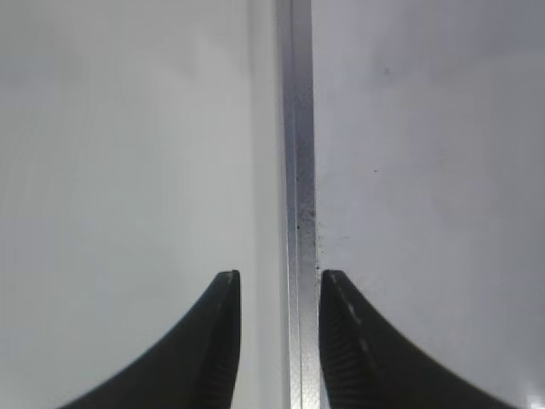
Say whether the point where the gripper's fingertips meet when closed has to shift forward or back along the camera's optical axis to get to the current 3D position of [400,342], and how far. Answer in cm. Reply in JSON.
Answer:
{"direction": "back", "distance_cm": 3.8}

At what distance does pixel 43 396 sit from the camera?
0.709 feet

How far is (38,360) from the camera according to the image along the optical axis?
0.704ft

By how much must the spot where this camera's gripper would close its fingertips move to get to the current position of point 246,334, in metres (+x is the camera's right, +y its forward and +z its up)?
(-0.017, 0.103, -0.041)

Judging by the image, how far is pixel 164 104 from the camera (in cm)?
21.2

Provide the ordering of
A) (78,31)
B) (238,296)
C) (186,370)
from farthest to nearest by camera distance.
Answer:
(78,31)
(238,296)
(186,370)

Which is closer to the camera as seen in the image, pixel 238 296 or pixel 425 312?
pixel 238 296

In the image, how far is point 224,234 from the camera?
0.218m

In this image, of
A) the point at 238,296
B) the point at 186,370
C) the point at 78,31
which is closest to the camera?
the point at 186,370

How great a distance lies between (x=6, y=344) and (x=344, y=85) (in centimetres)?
21.6

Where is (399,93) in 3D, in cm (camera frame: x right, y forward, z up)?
(6.5, 21.7, 5.0)

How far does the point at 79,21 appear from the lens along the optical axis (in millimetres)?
207

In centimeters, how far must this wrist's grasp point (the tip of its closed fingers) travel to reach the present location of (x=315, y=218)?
10.2

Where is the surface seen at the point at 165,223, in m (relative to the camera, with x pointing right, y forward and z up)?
(-0.055, 0.215, -0.017)

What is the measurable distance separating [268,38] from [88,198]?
0.397 ft

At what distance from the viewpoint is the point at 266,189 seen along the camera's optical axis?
217mm

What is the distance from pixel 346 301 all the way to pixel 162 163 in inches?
5.63

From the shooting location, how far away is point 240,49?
0.213m

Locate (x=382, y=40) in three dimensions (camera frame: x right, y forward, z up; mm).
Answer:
(56, 215, 76)

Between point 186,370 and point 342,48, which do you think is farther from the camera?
point 342,48

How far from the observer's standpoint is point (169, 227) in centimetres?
21.5

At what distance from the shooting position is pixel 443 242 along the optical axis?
223mm

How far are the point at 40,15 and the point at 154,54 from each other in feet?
0.186

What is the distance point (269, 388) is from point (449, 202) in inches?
5.41

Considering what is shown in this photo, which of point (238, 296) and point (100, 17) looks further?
point (100, 17)

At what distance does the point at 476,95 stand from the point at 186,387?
8.29 inches

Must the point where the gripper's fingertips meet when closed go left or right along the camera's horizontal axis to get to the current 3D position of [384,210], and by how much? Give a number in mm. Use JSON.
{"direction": "right", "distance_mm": 56}
